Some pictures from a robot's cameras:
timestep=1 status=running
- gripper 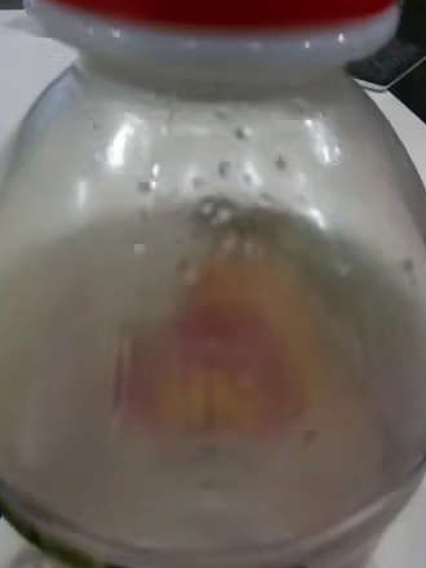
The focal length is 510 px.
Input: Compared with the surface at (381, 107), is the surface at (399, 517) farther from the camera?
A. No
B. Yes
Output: A. No
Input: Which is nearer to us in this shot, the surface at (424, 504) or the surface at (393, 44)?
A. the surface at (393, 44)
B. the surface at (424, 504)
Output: B. the surface at (424, 504)
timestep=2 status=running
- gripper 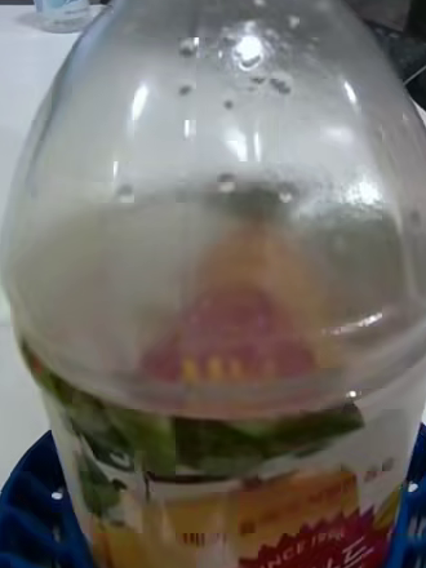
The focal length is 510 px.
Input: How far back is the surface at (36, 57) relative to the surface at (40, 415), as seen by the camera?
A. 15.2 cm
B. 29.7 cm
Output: B. 29.7 cm
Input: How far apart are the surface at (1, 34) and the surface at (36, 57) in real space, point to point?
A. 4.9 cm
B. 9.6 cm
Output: B. 9.6 cm
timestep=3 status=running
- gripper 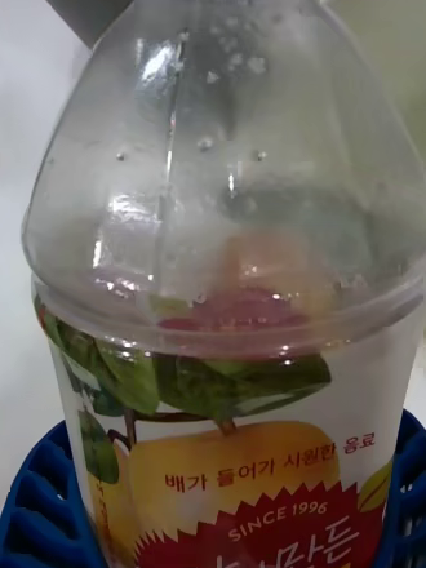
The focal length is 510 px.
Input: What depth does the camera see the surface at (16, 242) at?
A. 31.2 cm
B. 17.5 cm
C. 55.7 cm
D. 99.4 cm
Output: C. 55.7 cm
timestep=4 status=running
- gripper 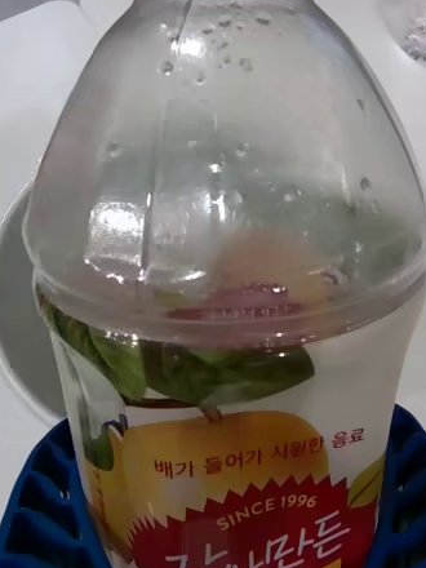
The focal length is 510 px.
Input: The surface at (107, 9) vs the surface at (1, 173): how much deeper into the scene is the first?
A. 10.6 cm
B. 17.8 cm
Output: A. 10.6 cm
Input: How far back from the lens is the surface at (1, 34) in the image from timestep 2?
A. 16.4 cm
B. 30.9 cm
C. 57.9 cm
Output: C. 57.9 cm
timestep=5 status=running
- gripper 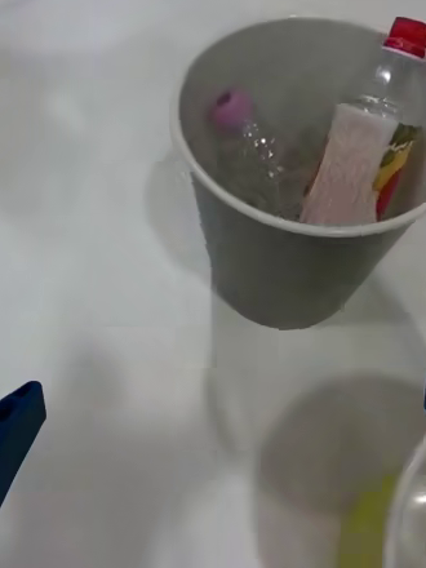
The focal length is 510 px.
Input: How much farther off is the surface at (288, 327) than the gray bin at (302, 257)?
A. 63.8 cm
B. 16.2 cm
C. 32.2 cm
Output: B. 16.2 cm
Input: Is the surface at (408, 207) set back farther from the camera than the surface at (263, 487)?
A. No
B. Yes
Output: A. No
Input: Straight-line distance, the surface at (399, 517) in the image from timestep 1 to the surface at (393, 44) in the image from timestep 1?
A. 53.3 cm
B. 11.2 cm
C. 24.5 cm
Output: A. 53.3 cm
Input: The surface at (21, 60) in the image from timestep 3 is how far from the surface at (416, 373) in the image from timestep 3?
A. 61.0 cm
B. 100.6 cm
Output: A. 61.0 cm
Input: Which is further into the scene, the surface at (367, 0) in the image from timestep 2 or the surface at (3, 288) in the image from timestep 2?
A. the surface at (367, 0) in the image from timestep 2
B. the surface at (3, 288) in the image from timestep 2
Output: A. the surface at (367, 0) in the image from timestep 2
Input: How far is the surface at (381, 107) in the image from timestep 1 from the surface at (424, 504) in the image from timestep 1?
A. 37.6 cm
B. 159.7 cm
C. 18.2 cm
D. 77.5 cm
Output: A. 37.6 cm
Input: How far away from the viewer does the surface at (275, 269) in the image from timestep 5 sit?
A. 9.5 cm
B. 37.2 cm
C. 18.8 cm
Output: B. 37.2 cm
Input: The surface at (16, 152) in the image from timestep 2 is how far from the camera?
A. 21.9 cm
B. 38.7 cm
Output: B. 38.7 cm
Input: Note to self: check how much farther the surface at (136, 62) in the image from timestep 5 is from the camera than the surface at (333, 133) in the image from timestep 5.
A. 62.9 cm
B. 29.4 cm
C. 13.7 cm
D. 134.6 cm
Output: B. 29.4 cm
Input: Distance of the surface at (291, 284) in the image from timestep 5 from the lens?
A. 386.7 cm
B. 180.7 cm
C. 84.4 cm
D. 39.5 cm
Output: D. 39.5 cm
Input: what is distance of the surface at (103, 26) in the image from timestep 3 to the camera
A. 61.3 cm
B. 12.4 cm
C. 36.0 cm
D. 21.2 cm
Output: C. 36.0 cm
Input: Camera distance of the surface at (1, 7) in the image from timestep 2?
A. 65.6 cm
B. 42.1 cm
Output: A. 65.6 cm
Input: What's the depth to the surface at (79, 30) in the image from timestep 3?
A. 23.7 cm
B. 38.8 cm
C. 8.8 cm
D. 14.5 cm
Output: B. 38.8 cm
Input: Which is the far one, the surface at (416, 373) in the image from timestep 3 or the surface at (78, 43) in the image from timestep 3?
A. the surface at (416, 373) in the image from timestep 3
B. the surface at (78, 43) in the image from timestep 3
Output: B. the surface at (78, 43) in the image from timestep 3
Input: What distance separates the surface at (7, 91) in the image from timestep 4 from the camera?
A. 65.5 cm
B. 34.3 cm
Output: A. 65.5 cm
